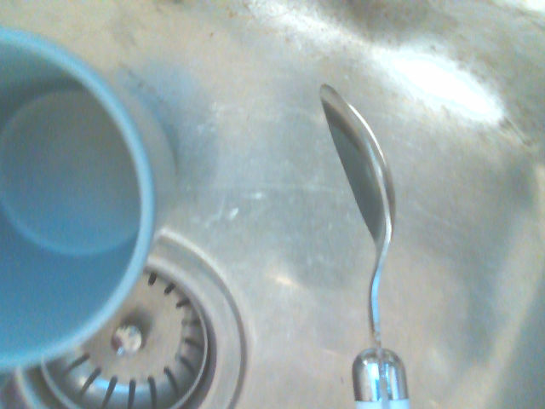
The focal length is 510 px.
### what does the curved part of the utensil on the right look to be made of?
It looks like shiny metal, probably stainless steel.

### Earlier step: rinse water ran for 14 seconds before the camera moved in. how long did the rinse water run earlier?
14 seconds

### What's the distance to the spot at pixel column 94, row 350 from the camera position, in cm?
25.5

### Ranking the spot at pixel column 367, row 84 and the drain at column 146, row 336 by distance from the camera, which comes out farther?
drain at column 146, row 336

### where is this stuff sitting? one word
Sink

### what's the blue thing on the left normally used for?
It's a cup, normally used for holding drinks.

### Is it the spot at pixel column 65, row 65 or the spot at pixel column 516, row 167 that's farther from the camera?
spot at pixel column 516, row 167

